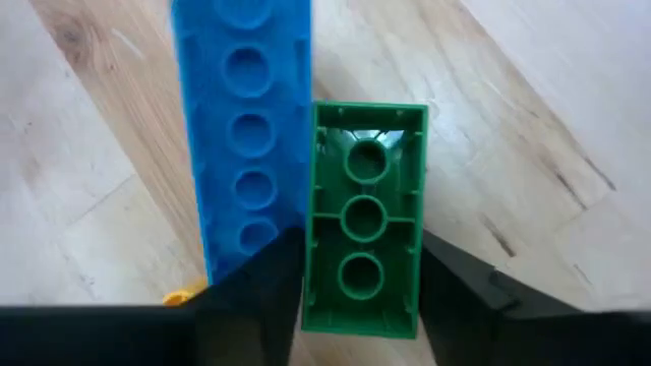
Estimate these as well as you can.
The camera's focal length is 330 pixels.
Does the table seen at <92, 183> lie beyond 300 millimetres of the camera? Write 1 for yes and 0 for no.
0

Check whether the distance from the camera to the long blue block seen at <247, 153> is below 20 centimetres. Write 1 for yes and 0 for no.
1

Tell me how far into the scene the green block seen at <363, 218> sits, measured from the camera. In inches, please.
About 3.5 inches.

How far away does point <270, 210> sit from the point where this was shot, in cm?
About 9.3 centimetres.

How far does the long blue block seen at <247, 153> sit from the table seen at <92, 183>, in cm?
About 7.3 centimetres.

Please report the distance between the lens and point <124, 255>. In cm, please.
About 11.7 centimetres.

